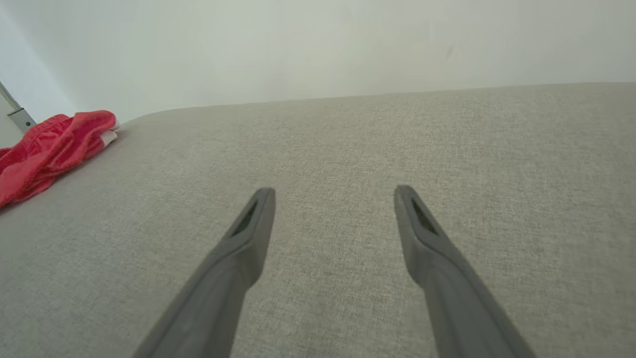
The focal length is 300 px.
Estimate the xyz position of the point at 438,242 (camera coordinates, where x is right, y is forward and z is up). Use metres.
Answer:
(0.033, 0.078, -0.017)

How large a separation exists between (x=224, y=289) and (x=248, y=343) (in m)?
0.079

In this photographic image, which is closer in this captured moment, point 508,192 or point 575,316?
point 575,316

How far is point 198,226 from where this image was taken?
21.0 centimetres

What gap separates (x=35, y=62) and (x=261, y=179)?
116.1 cm

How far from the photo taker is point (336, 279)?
145mm

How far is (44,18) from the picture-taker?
827 millimetres

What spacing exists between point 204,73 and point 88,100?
526 millimetres

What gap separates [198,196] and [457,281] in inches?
8.44

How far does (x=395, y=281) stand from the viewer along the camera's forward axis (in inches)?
5.28

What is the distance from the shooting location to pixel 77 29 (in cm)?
79.1

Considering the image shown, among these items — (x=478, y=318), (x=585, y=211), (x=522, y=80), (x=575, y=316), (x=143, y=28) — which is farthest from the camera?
(x=143, y=28)

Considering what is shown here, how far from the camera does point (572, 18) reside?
1.130ft

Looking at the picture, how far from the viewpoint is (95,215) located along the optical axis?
0.269 metres

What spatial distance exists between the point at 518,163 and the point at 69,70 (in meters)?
1.160

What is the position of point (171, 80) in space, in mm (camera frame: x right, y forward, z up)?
(-344, 740, 234)

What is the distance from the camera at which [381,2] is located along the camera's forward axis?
44.2 centimetres

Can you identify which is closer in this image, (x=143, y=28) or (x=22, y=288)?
(x=22, y=288)

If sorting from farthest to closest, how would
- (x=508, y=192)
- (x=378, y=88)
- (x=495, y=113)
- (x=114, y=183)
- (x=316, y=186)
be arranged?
(x=378, y=88)
(x=114, y=183)
(x=495, y=113)
(x=316, y=186)
(x=508, y=192)

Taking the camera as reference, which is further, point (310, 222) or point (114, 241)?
point (114, 241)

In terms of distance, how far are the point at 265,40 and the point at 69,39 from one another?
630mm

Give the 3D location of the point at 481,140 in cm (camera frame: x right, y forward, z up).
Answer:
(11.7, 20.3, 2.8)

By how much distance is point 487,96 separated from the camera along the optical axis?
0.865 feet
